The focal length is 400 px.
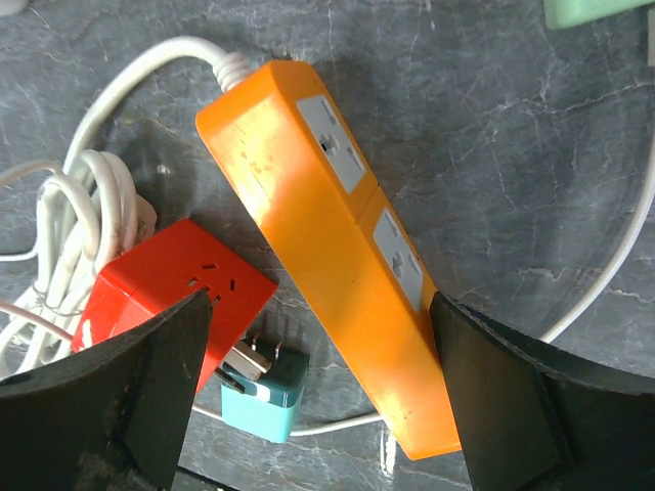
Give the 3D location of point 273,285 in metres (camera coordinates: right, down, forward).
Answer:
(-0.026, 0.020, 0.199)

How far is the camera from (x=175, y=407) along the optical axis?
0.115m

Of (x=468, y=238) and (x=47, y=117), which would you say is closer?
(x=468, y=238)

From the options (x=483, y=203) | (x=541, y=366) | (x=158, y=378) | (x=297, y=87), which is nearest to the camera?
(x=541, y=366)

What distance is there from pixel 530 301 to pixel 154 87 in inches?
7.51

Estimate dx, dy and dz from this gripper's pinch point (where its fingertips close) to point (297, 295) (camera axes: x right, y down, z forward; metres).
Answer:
(-0.013, 0.004, 0.055)

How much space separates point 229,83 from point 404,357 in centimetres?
11.4

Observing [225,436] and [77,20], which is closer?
[77,20]

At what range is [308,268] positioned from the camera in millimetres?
134

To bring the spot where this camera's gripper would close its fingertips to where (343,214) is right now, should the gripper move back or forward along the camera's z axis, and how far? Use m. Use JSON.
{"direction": "back", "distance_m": 0.026}

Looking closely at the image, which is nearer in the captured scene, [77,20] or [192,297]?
[192,297]

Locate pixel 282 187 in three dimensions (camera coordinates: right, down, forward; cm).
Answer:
(-1.3, -1.8, 12.5)

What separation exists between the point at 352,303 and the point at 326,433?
0.140 meters

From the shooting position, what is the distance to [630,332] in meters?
0.164

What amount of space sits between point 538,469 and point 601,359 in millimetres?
125

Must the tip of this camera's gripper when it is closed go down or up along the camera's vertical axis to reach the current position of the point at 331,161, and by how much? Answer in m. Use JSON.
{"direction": "up", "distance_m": 0.047}

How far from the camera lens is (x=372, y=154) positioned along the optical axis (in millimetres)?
164

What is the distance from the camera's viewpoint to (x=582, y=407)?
0.062 meters

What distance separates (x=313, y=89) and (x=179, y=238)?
0.092 meters

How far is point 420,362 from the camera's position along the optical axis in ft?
0.453

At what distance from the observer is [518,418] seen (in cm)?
8.3

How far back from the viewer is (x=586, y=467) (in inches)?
2.52

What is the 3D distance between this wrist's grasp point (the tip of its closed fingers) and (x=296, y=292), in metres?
0.056

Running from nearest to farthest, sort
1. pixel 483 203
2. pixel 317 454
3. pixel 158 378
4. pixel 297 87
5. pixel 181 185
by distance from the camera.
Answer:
pixel 158 378, pixel 297 87, pixel 483 203, pixel 181 185, pixel 317 454

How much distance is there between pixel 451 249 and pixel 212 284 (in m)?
0.105

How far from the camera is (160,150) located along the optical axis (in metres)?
0.192

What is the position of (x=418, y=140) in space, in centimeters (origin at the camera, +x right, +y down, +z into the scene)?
(3.6, -4.1, 15.7)
